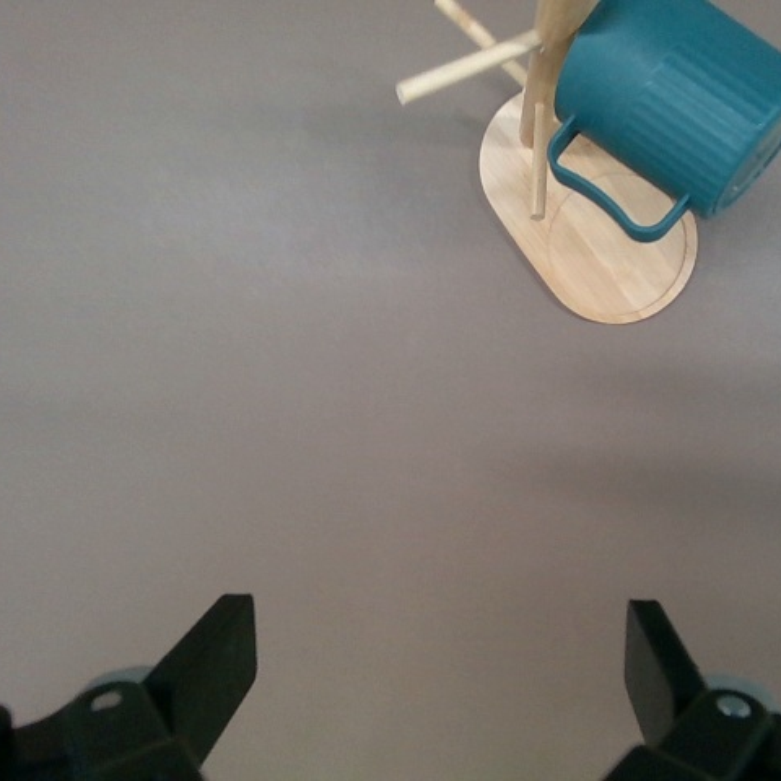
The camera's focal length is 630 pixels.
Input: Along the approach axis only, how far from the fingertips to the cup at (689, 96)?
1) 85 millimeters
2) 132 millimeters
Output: 2
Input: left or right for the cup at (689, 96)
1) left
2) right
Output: 2
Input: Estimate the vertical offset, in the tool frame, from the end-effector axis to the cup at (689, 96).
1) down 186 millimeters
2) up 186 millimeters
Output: 2
